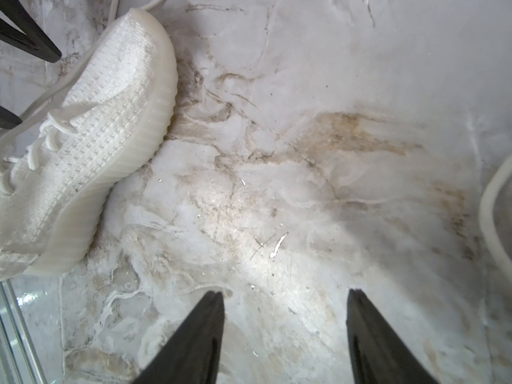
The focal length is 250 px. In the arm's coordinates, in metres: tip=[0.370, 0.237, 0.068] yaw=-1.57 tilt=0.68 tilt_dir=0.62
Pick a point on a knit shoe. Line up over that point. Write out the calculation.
Knit shoe: at (29, 205)
Where the gripper would land: (323, 264)
Gap right in the image: about -0.201 m
Gap up in the image: about 0.026 m
Image right, in the arm's axes = (cos(yaw), sin(yaw)) = (cos(-1.57), sin(-1.57)) = (0.001, -1.000)
Image up, in the arm's axes = (-sin(yaw), cos(yaw)) = (1.000, 0.001)
Move = gap right * image right + gap up * image up = -0.201 * (0.001, -1.000) + 0.026 * (1.000, 0.001) = (0.026, 0.201) m
Target = tip + move = (0.370, 0.237) + (0.026, 0.201) = (0.396, 0.438) m
Distance to move = sqrt(0.026^2 + 0.201^2) = 0.203 m
Lined up before moving (within 0.02 m)? 0.203 >= 0.02, so no
